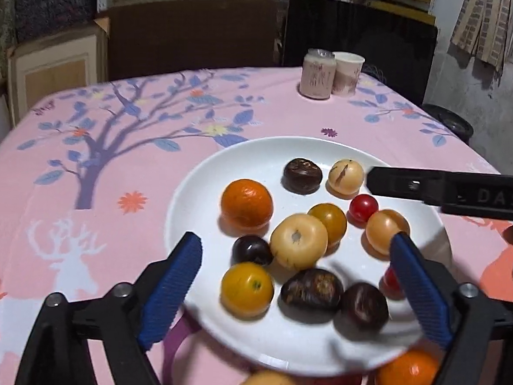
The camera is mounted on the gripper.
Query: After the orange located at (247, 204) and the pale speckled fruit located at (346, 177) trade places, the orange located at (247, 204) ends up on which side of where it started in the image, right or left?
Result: right
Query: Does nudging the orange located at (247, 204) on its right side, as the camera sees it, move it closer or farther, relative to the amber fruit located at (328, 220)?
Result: farther
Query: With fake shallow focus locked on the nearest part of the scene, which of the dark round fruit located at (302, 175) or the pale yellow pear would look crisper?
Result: the pale yellow pear
